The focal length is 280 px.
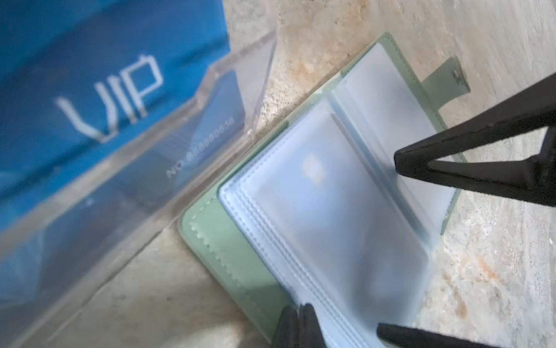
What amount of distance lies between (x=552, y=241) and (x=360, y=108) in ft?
0.858

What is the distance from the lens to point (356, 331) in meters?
0.107

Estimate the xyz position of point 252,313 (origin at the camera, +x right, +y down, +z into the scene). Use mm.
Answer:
(-8, 42, 94)

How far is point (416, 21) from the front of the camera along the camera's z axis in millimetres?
194

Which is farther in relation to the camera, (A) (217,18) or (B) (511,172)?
(B) (511,172)

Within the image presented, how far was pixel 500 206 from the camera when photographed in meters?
0.207

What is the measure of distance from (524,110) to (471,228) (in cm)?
11.0

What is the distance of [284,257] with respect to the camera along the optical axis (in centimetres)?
9.8

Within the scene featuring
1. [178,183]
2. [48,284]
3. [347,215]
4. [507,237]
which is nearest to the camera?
[48,284]

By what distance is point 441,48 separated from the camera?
206 millimetres

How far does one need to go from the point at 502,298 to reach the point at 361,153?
0.160m

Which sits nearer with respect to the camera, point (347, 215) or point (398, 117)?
point (347, 215)

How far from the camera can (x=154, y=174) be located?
0.248 feet

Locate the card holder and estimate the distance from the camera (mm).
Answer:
(215, 240), 91 mm

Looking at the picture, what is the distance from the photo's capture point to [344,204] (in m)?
0.114

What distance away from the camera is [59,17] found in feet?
0.156

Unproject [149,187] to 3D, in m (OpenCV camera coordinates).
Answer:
(-0.034, 0.003, 0.077)

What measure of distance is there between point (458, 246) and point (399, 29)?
0.139 meters
